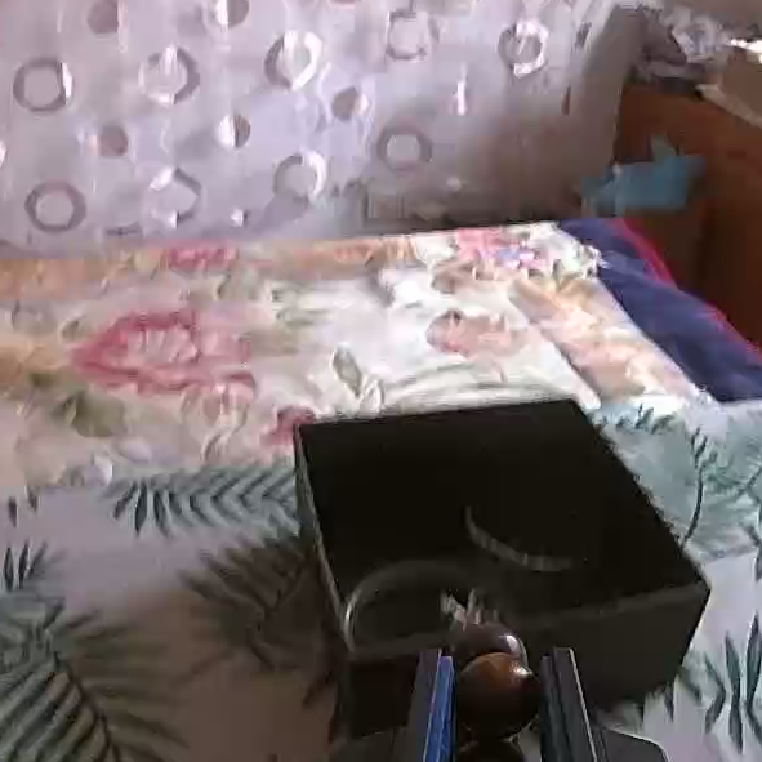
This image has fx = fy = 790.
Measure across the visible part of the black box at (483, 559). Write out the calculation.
Real size ~ 14.2 cm
Endpoints: (321, 576), (675, 541)
Size in the image = sqrt((675 - 321)**2 + (576 - 541)**2) = 356 px
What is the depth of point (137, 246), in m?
1.868
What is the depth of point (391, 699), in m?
0.242
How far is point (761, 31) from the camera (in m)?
1.913
